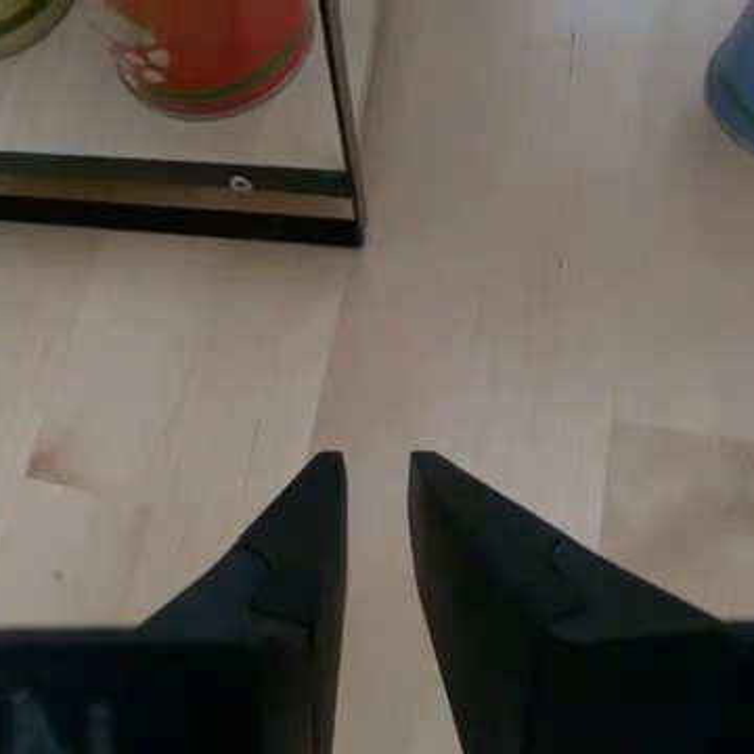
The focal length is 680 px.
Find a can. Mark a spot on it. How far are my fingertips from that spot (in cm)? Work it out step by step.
Where the fingertips would meet: pixel (385, 490), depth ≈ 10.9 cm
Can: pixel (208, 53), depth ≈ 18.9 cm
Forward = object depth - fingertip depth = 18.9 - 10.9 = 8.0 cm
Right of the fingertips ≈ -4.2 cm
Down from the fingertips ≈ -10.9 cm
Total distance = sqrt(forward^2 + right^2 + down^2) = sqrt(8.0^2 + (-4.2)^2 + (-10.9)^2) = 14.2 cm
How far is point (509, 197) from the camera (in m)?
0.241
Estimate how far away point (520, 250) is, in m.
0.235
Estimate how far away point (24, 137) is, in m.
0.219
